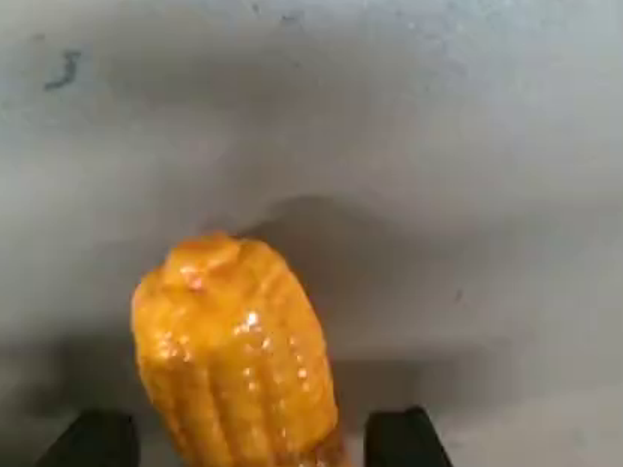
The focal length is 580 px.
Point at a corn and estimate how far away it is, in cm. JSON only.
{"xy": [233, 364], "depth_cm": 12.6}
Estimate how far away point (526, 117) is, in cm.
14.6
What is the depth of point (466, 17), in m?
0.14
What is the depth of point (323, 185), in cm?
15.5
